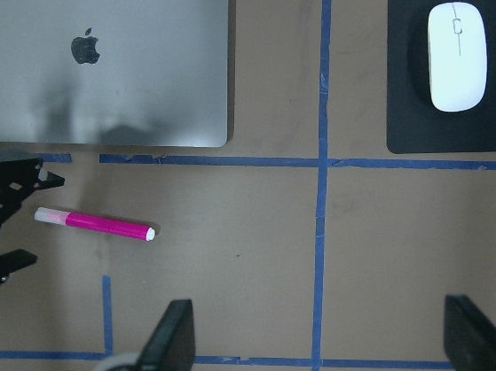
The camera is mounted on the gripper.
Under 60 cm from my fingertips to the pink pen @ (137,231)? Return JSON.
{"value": true}
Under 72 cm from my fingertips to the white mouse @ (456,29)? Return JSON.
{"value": true}
